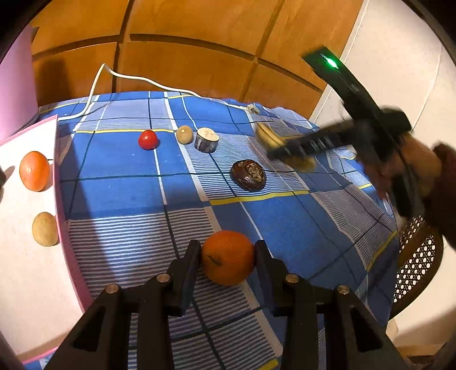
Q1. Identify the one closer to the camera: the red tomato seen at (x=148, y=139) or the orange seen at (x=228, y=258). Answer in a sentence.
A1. Comparing how far the red tomato seen at (x=148, y=139) and the orange seen at (x=228, y=258) are from the camera, the nearer is the orange.

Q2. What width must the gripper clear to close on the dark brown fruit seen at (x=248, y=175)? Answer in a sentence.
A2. To grasp the dark brown fruit seen at (x=248, y=175), the gripper must open about 47 millimetres.

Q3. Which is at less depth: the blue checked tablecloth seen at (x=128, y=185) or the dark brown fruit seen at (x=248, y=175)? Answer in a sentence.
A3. Checking the blue checked tablecloth seen at (x=128, y=185) against the dark brown fruit seen at (x=248, y=175), the one with less depth is the blue checked tablecloth.

